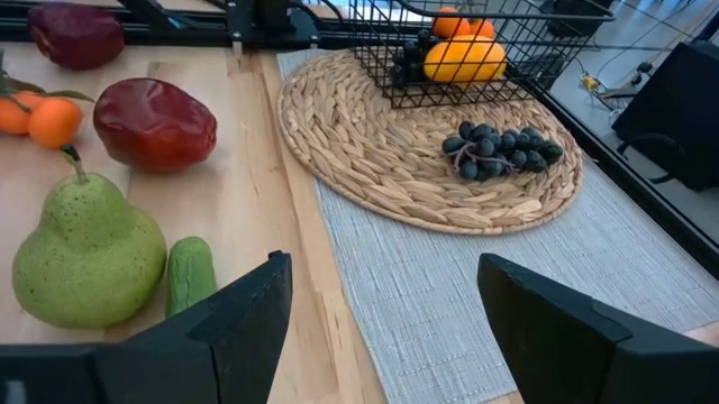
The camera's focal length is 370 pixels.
If you crop this photo a little at a time from the bottom edge, which of the pear or the dark red fruit at (156, 121) gets cut off first?
The pear
With y pointing up, when moving the mouse from the dark red fruit at (156, 121) to the pear, is the vertical offset positive or negative?
Negative
